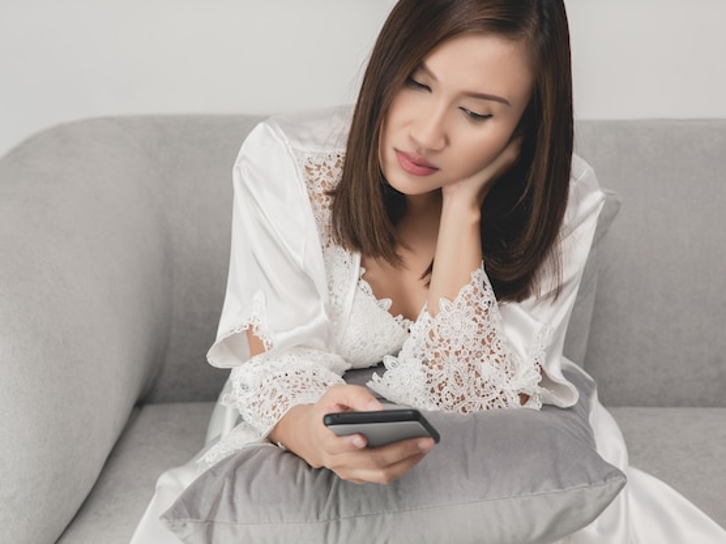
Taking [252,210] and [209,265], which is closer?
[252,210]

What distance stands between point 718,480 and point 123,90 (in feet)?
4.96

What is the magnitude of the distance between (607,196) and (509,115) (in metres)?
0.55

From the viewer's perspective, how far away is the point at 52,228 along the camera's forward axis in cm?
178

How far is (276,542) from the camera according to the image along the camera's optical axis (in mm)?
1323

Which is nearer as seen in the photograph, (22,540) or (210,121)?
(22,540)

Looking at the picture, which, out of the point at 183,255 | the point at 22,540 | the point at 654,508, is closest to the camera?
the point at 22,540

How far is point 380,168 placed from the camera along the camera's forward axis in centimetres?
164

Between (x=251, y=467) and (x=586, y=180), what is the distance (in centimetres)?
83

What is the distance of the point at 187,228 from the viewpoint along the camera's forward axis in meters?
2.20

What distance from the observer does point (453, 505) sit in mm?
1354

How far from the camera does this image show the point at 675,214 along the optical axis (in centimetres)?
222

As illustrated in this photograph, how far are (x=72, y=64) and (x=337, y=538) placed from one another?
1456 mm

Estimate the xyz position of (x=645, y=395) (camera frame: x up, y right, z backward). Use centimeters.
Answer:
(-27, 61, -227)

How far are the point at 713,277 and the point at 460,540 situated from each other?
3.67ft

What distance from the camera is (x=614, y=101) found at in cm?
250

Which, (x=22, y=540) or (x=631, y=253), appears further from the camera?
(x=631, y=253)

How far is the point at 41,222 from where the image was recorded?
1.77 m

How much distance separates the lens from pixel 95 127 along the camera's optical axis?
220cm

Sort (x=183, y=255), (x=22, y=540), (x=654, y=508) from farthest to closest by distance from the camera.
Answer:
(x=183, y=255) → (x=654, y=508) → (x=22, y=540)

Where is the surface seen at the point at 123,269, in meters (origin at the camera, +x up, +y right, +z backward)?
(0.00, -0.43, -1.91)

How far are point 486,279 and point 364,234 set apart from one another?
0.70 feet

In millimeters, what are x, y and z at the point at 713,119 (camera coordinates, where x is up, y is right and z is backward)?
(347, 797, -2394)
